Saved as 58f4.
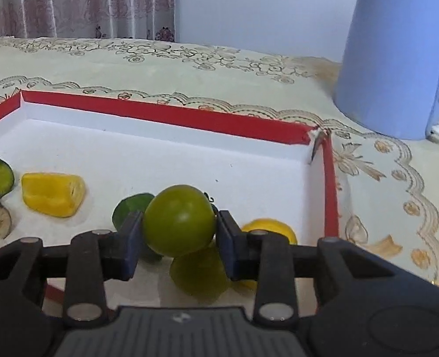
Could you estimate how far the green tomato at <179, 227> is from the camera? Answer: Approximately 12.9 centimetres
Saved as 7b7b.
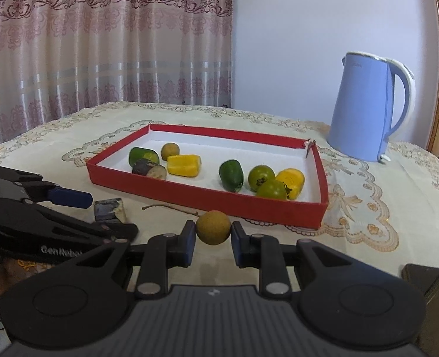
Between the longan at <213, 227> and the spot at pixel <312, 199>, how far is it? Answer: Approximately 18.0 centimetres
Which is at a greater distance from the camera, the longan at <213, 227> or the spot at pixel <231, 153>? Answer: The spot at pixel <231, 153>
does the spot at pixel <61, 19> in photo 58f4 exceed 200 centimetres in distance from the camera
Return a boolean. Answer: False
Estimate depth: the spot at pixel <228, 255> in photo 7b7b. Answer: Approximately 19.0 centimetres
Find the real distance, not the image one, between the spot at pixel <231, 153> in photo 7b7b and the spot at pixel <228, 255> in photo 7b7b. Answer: Approximately 21.9 centimetres
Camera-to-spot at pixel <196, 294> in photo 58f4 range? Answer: Approximately 16.5 centimetres
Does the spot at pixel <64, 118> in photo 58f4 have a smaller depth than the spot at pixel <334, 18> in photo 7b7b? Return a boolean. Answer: True
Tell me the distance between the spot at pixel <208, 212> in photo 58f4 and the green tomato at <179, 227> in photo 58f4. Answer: Approximately 1.4 centimetres
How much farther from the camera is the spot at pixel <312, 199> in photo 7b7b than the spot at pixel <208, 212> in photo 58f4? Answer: 12.9 centimetres
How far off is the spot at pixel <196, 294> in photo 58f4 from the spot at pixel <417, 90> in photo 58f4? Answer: Approximately 32.3 centimetres
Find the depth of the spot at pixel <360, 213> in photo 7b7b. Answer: Approximately 24.4 centimetres
